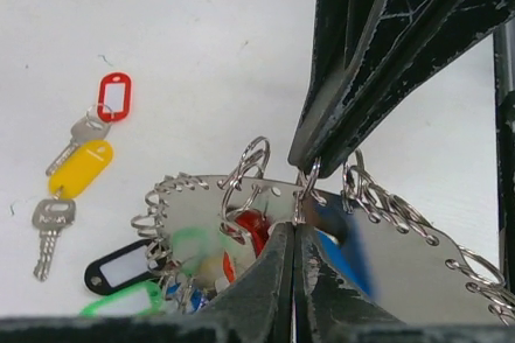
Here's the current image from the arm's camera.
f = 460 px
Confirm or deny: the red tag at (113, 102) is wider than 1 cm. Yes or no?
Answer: yes
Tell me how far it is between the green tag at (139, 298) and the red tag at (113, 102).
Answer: Around 15.2 cm, point to point.
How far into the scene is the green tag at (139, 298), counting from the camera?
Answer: 25.8 cm.
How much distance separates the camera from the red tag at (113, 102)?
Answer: Looks like 33.3 cm.
